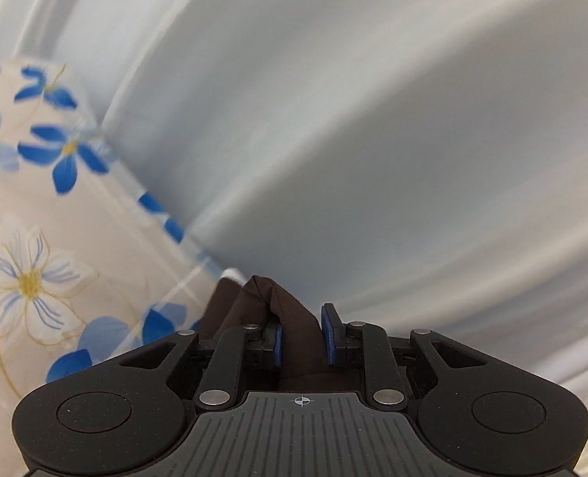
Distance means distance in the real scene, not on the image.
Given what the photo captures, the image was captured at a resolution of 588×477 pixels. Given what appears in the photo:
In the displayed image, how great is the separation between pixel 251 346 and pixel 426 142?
0.738 feet

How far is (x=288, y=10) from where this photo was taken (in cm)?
20.1

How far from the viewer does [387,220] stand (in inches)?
11.56

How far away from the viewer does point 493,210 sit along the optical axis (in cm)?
23.8

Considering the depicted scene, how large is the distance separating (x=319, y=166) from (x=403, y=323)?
0.197 metres

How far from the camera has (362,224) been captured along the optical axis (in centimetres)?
30.3

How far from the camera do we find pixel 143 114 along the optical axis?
0.922ft

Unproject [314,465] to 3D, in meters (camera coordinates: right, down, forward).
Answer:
(0.003, 0.042, 0.043)

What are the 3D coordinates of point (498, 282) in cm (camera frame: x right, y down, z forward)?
(20.3, 4.4, 24.1)

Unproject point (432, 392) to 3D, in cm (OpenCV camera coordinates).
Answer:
(3.3, 3.8, 5.9)

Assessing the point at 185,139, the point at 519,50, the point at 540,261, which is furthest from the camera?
the point at 185,139

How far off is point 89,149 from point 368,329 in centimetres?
32.4

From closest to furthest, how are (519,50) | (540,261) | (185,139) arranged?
(519,50) → (540,261) → (185,139)

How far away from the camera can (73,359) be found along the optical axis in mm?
158

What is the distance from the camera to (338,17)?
0.625ft

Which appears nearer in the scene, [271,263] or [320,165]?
[320,165]

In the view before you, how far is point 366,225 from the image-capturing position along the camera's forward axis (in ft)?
0.993

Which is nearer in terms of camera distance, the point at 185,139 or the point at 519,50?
the point at 519,50

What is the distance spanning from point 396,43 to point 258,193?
200 mm

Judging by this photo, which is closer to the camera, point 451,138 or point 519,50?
point 519,50

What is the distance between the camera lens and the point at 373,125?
23.9 cm

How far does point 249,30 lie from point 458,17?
0.595ft

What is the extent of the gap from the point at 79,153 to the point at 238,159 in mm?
176
